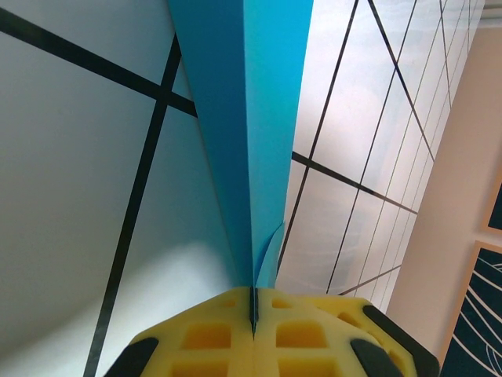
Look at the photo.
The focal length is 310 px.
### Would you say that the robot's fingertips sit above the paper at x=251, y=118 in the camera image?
no

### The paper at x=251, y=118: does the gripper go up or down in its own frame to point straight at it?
up

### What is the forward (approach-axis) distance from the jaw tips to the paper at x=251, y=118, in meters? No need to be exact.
approximately 0.03m

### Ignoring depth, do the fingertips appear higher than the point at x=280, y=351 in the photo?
yes

